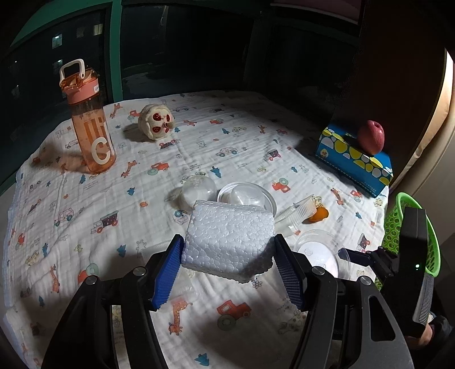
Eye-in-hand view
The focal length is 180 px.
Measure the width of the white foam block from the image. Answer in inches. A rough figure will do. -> 2 inches.
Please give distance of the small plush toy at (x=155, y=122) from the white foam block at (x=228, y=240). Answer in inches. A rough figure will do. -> 13 inches.
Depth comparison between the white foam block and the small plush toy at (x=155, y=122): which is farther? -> The small plush toy.
